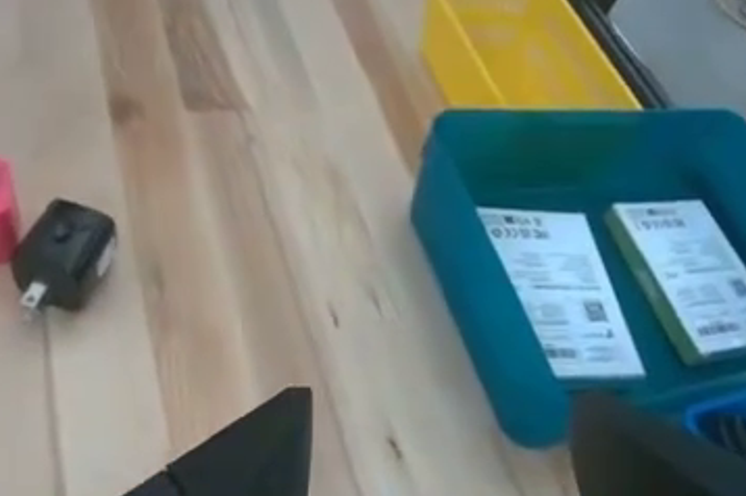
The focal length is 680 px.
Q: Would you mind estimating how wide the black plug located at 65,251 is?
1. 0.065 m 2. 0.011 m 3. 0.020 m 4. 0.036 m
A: 4
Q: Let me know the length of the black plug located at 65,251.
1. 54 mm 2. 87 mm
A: 1
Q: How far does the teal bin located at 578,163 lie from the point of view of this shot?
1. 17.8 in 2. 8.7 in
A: 1
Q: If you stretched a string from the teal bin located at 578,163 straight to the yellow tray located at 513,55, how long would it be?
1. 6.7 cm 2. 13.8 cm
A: 2
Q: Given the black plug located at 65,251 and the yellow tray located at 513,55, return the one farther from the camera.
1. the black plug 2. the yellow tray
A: 2
